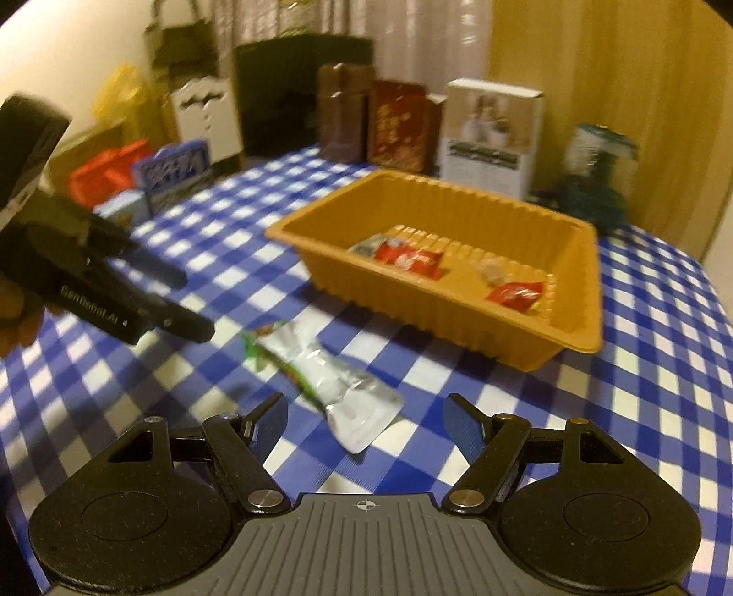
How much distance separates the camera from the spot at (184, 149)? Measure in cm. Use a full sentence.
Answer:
Relative to the camera, the spot at (184, 149) sits at a depth of 77.6 cm.
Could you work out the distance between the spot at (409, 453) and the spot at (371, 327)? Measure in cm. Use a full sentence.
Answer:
A string stretched from the spot at (409, 453) to the spot at (371, 327) would measure 11.7 cm.
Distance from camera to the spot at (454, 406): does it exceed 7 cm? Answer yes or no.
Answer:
Yes.
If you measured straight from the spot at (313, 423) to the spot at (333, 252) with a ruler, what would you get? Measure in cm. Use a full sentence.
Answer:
Measured in 3D, the distance from the spot at (313, 423) to the spot at (333, 252) is 12.4 cm.
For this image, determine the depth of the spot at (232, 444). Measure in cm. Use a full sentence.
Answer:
From the viewpoint of this photo, the spot at (232, 444) is 7.5 cm away.
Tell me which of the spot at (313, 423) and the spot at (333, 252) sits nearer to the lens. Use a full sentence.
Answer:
Checking the spot at (313, 423) against the spot at (333, 252), the one with less depth is the spot at (313, 423).
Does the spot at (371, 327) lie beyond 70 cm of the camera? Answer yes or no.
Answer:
No.
